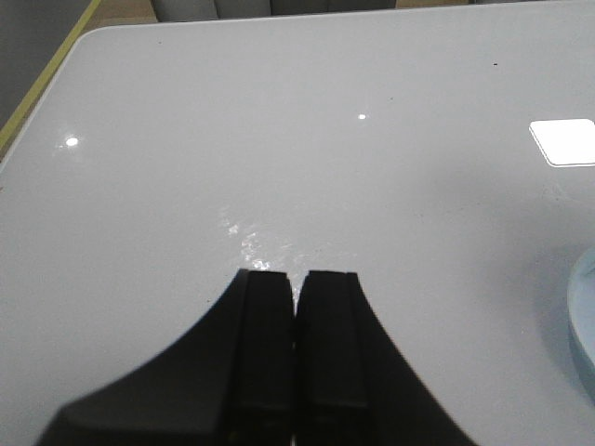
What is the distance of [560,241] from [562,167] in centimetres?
10.5

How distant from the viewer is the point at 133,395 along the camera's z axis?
0.064 m

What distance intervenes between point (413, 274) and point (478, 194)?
0.125 meters

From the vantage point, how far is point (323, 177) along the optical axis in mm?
496

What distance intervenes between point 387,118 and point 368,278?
0.236m

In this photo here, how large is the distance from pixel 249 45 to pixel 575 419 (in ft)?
2.005

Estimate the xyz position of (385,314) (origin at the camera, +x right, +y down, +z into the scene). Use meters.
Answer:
(0.072, 0.093, 0.379)

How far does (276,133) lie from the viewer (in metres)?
0.553

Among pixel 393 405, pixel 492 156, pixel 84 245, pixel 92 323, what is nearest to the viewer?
pixel 393 405

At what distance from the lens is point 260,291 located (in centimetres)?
10.6

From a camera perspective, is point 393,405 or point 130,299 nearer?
point 393,405

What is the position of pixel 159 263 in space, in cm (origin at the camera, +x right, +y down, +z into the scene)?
(-13.0, 5.7, 42.8)

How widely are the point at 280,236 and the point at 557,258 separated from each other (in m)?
0.250

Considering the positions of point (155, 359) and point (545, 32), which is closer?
point (155, 359)

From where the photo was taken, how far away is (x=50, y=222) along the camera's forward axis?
472 mm

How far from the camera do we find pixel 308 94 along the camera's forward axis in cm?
60.6

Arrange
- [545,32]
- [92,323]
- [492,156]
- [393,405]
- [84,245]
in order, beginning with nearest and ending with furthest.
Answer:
1. [393,405]
2. [92,323]
3. [84,245]
4. [492,156]
5. [545,32]

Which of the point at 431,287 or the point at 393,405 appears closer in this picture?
the point at 393,405

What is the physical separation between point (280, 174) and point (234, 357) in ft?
1.406

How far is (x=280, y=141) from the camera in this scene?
1.776 feet

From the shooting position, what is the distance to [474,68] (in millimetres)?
625

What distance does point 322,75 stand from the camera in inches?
24.94

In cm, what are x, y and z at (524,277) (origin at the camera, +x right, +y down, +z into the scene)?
(19.6, 6.5, 39.7)
